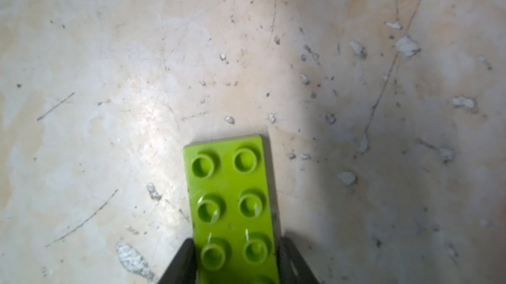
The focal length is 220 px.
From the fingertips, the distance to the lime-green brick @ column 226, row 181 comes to 0.032 metres.
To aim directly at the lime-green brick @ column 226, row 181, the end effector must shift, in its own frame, up.
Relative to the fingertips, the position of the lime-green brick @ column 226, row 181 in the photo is higher.
